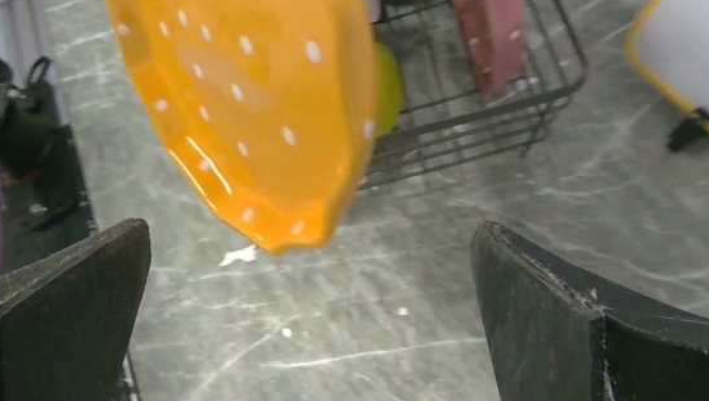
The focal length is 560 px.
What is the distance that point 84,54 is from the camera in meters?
0.660

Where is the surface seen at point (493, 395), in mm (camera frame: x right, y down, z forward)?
(96, 135, 402)

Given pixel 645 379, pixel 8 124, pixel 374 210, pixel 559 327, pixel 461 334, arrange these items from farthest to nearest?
pixel 8 124, pixel 374 210, pixel 461 334, pixel 559 327, pixel 645 379

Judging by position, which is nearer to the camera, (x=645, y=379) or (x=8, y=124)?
(x=645, y=379)

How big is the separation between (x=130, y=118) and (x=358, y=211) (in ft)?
0.952

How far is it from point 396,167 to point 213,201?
0.741 ft

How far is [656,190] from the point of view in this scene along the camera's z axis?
1.416ft

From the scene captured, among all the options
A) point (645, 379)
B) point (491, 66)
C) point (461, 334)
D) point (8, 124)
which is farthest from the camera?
point (8, 124)

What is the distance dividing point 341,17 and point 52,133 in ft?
1.768

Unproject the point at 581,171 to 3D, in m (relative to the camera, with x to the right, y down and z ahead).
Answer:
(0.180, -0.024, 0.451)

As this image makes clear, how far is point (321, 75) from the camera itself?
197 millimetres

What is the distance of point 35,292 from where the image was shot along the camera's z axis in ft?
0.305

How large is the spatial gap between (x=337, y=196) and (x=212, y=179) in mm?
118

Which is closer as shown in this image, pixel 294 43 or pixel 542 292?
pixel 542 292

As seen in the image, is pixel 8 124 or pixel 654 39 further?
pixel 8 124

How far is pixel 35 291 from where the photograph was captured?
0.093 meters

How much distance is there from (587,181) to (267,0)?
33.0 centimetres

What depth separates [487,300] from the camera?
136 mm

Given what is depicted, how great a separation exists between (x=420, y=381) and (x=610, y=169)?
222 millimetres

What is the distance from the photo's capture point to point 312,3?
0.611 feet

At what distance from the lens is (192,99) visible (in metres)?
0.295

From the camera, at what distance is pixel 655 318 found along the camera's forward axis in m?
0.082

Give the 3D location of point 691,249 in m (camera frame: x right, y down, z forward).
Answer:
(0.240, 0.035, 0.409)
